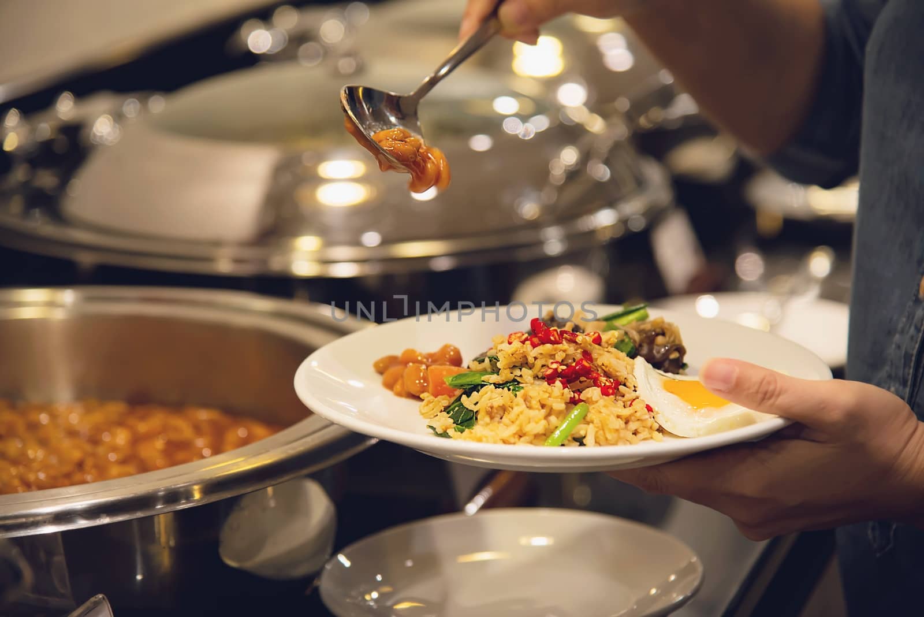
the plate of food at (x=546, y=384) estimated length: 26.7 cm
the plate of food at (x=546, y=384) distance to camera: 63.9 cm
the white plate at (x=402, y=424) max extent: 26.6 cm
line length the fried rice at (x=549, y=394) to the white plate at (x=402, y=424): 7.3 cm
